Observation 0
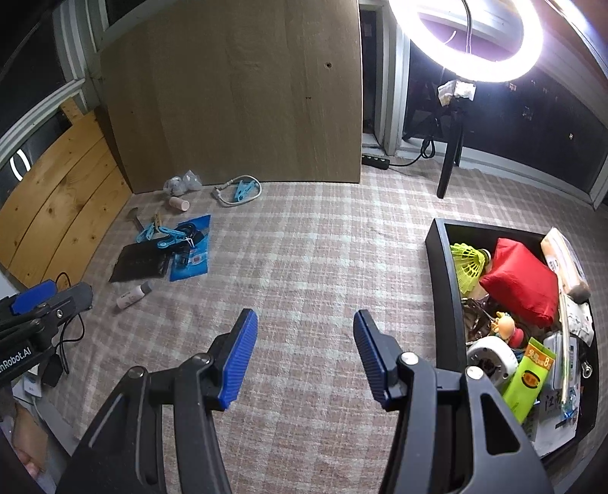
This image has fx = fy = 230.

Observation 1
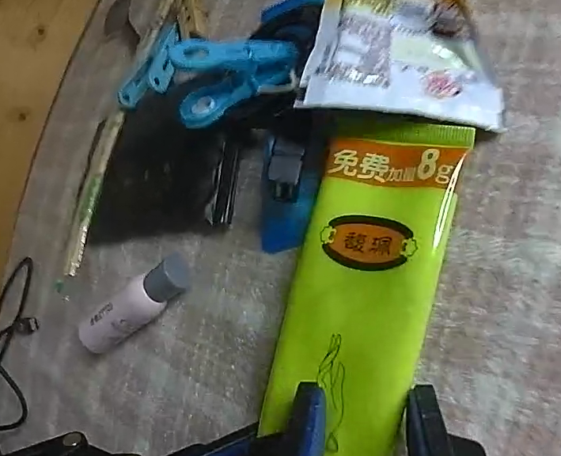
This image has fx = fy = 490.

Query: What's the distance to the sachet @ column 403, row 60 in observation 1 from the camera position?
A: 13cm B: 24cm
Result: A
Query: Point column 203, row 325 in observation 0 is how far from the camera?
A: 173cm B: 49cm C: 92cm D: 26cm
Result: D
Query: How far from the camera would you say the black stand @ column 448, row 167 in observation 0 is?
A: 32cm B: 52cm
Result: A
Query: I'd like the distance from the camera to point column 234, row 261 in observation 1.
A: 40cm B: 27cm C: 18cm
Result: C
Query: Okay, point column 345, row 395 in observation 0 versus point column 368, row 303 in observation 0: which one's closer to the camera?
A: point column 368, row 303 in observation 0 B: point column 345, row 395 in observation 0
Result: B
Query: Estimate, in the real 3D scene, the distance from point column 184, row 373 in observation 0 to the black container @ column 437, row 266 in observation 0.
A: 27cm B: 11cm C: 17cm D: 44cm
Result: A
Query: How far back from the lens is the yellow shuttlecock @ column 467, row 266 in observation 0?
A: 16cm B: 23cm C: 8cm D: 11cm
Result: B
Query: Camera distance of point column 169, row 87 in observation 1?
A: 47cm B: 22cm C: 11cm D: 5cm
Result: B
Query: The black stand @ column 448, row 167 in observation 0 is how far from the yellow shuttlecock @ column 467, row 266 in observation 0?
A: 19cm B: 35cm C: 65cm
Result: A
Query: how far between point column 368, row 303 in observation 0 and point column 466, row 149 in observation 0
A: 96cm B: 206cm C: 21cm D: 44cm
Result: D
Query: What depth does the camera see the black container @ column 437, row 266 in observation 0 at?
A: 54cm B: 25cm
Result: B
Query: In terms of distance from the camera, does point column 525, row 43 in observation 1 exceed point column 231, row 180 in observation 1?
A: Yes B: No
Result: B
